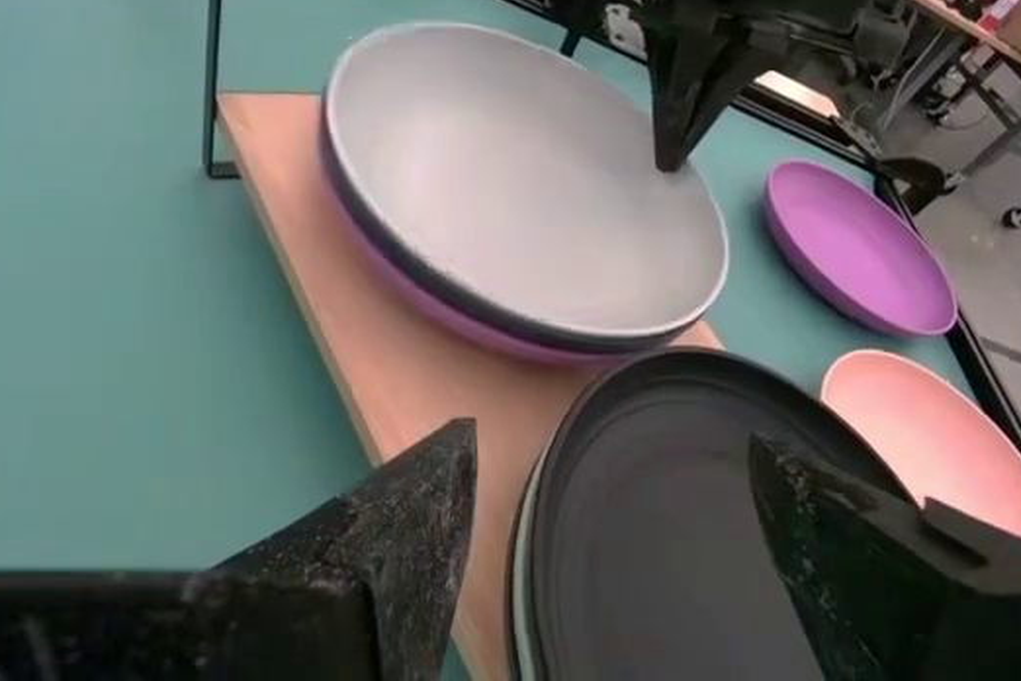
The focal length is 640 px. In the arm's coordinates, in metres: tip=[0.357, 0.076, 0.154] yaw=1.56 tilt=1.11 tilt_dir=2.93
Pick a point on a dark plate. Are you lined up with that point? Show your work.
Dark plate: at (660, 593)
Spot straight below the gripper: (406, 663)
Gap right in the image ≈ 0.069 m
Gap up in the image ≈ 0.014 m
Image right, in the arm's axes = (cos(yaw), sin(yaw)) = (cos(1.56), sin(1.56)) = (0.011, 1.000)
Image up, in the arm's axes = (-sin(yaw), cos(yaw)) = (-1.000, 0.011)
Move = gap right · image right + gap up · image up = 0.069 · (0.011, 1.000) + 0.014 · (-1.000, 0.011) = (-0.013, 0.069) m
Target = tip + move = (0.357, 0.076) + (-0.013, 0.069) = (0.344, 0.145) m
Length of the move = √((-0.013)² + 0.069²) = 0.070 m
Lined up (within 0.02 m)? 0.070 ≥ 0.02, so no
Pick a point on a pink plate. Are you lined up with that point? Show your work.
Pink plate: at (955, 458)
Spot straight below the gripper: (406, 663)
Gap right in the image ≈ 0.360 m
Gap up in the image ≈ 0.160 m
Image right, in the arm's axes = (cos(yaw), sin(yaw)) = (cos(1.56), sin(1.56)) = (0.011, 1.000)
Image up, in the arm's axes = (-sin(yaw), cos(yaw)) = (-1.000, 0.011)
Move = gap right · image right + gap up · image up = 0.360 · (0.011, 1.000) + 0.160 · (-1.000, 0.011) = (-0.156, 0.362) m
Target = tip + move = (0.357, 0.076) + (-0.156, 0.362) = (0.201, 0.438) m
Length of the move = √((-0.156)² + 0.362²) = 0.394 m
Lined up (within 0.02 m)? 0.394 ≥ 0.02, so no
